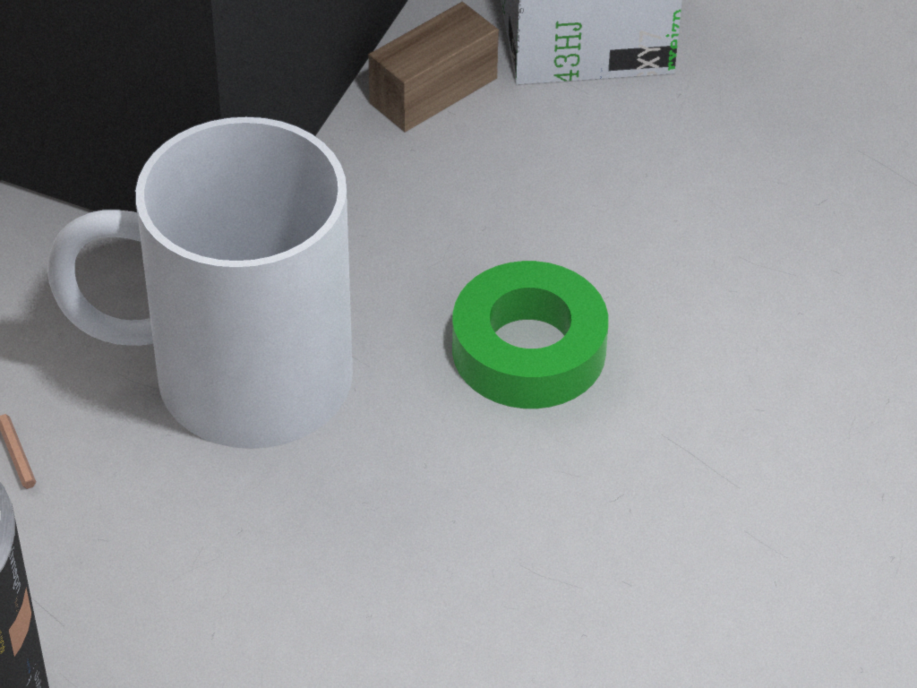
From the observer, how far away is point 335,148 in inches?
42.28

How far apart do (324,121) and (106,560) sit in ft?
0.790

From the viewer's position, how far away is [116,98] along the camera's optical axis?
0.987 metres

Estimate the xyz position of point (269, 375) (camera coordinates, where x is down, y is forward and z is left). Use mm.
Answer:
(12, 936, 70)

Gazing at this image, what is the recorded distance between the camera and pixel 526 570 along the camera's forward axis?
0.929m

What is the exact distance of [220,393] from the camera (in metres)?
0.943

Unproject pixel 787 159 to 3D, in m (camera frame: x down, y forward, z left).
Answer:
(-0.078, 1.072, -0.139)

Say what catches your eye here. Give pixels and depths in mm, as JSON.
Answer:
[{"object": "mug", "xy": [234, 318], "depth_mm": 910}]

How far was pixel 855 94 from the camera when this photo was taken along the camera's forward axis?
3.605 feet

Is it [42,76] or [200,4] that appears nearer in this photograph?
[200,4]

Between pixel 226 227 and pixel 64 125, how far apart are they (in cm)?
8.8

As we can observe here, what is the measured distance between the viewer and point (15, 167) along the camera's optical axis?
1.046 m

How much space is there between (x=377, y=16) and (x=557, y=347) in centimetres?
20.4

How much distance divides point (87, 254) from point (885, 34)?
0.368 meters

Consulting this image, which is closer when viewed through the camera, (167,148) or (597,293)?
(167,148)

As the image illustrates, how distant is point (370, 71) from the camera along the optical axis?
1.077 m

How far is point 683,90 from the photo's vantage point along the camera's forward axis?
1099mm

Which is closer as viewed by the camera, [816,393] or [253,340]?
[253,340]
